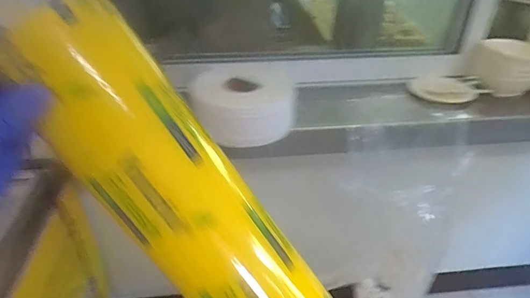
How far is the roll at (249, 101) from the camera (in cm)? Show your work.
Endpoints: (189, 100), (296, 100)
Real span: about 21.9 cm
Span in the image = 296 - 189 = 107 px
Focal length: about 380 px
Depth = focal length * real span / span in the image = 380 * 21.9 / 107 = 77.8 cm
